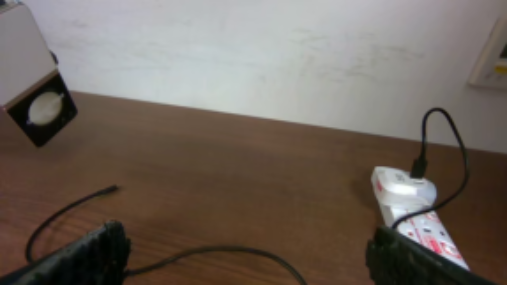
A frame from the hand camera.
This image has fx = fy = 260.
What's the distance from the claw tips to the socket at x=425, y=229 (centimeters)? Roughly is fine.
30
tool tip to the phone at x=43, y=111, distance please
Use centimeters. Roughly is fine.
33
